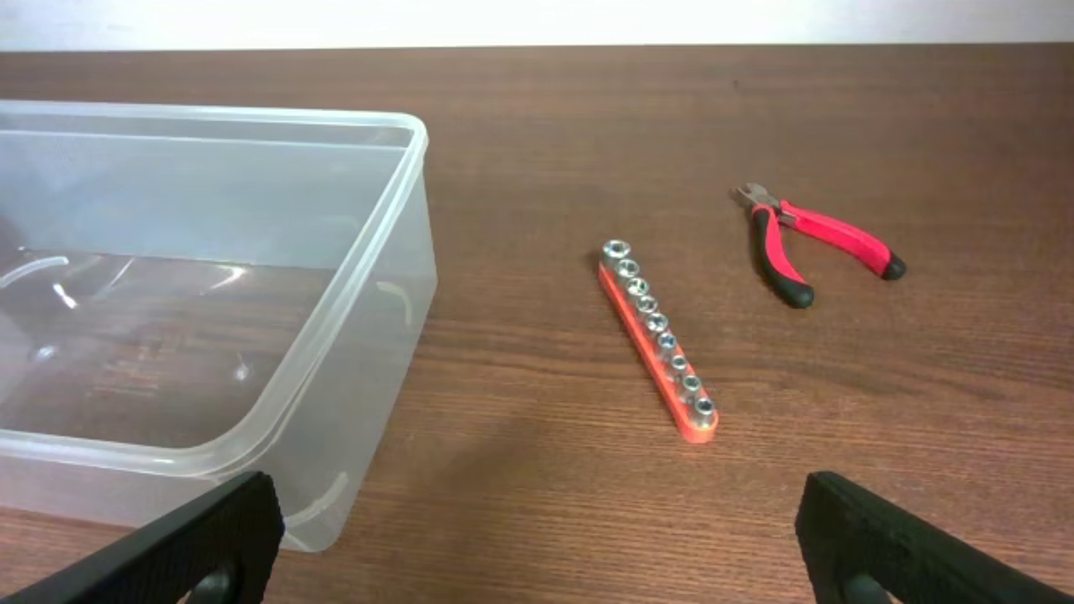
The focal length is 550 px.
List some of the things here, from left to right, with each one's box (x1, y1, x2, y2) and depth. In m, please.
- clear plastic bin: [0, 102, 436, 550]; 0.329 m
- red socket set: [597, 240, 718, 443]; 0.251 m
- red pliers: [733, 183, 906, 309]; 0.341 m

